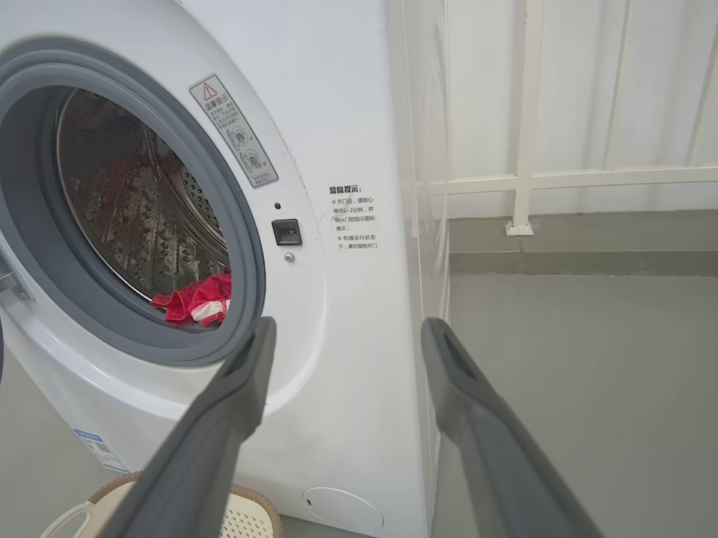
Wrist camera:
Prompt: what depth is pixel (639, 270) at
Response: 88.2 cm

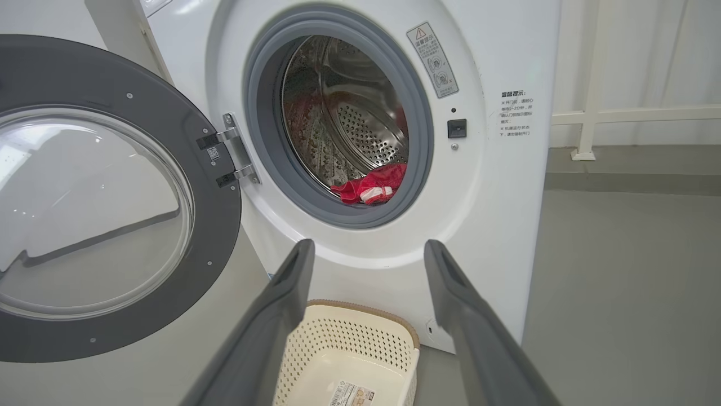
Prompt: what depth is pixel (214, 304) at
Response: 80.5 cm

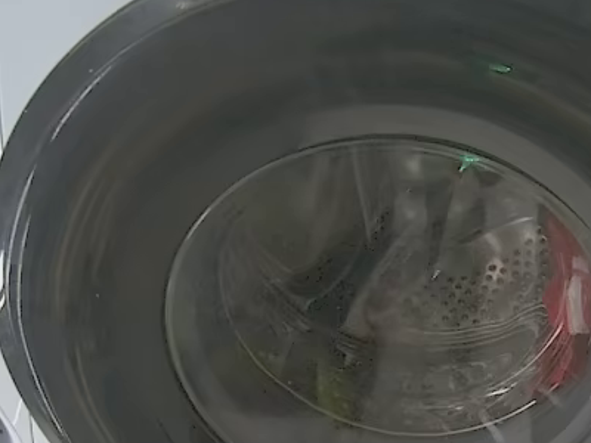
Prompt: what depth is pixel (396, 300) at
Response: 51.9 cm

